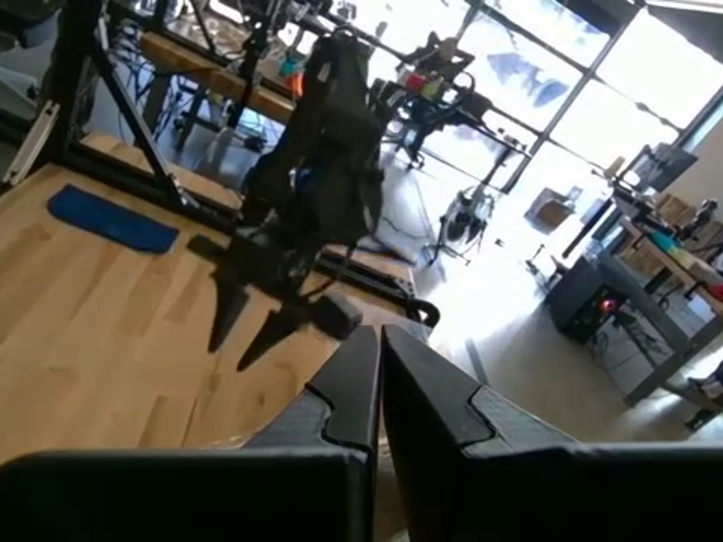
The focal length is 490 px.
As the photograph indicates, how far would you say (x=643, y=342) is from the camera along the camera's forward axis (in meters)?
3.48

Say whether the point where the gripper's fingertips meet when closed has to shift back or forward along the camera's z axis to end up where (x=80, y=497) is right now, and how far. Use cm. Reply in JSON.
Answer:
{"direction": "back", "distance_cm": 7.7}

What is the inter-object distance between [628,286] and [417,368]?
396.5 cm

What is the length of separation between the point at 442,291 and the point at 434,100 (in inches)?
82.36

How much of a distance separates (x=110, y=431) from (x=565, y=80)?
5266 millimetres

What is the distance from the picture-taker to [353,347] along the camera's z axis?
0.09 metres

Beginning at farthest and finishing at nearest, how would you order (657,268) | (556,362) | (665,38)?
(665,38), (657,268), (556,362)

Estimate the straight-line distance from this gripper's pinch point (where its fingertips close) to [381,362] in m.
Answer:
0.02

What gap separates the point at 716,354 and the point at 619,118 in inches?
97.10

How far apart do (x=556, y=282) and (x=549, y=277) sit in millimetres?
116

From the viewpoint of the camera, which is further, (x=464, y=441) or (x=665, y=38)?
(x=665, y=38)

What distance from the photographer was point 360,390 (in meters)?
0.07

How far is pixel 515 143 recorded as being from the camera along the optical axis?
501.5 cm

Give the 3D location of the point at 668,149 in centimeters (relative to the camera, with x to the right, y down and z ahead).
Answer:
(248.9, -98.6, 403.7)

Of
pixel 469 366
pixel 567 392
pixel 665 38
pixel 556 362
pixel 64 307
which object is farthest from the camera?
pixel 665 38

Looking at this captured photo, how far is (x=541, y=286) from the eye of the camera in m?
4.35

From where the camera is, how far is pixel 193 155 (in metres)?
2.98

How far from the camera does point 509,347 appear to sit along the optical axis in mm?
3131

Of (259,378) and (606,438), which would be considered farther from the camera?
(606,438)

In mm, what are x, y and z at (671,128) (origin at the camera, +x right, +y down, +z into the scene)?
(2992, -1378, 4802)

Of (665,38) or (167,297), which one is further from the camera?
(665,38)

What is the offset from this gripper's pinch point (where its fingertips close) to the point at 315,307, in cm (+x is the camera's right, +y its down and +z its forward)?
(-4.9, 1.7, 34.3)

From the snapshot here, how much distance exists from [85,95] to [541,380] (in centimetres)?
284.9

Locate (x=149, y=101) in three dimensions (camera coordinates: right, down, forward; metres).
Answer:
(-0.797, -0.638, 1.795)

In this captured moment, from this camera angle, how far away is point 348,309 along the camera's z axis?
18.25 inches

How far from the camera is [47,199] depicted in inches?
29.41

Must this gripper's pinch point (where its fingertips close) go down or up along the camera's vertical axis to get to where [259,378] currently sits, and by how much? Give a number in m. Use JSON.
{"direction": "down", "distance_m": 0.132}
